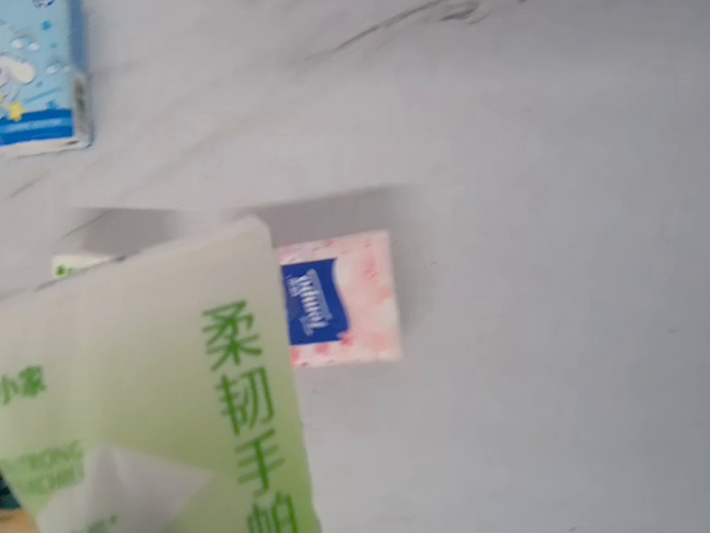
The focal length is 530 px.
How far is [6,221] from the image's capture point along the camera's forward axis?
0.256 metres

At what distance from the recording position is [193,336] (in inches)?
2.61

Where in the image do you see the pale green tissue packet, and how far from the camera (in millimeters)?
[163, 449], 64 millimeters

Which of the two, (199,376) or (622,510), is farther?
(622,510)

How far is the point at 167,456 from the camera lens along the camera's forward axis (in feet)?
0.212

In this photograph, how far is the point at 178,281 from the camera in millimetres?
66

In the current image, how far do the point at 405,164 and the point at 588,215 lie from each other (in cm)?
7.7

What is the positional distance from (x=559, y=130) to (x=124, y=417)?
0.790ft

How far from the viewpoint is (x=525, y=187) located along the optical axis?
0.860 ft

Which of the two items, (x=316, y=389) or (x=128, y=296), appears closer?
(x=128, y=296)

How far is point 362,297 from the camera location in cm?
22.9

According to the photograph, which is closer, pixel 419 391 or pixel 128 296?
pixel 128 296

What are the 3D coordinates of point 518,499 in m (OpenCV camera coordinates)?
(0.066, 0.095, 0.257)

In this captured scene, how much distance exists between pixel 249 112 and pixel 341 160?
5.0 cm

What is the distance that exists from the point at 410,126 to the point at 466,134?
2.4cm

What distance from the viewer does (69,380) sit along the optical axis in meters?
0.060

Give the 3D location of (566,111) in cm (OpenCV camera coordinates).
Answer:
(8.5, -6.2, 26.4)

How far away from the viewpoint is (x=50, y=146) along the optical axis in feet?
0.803
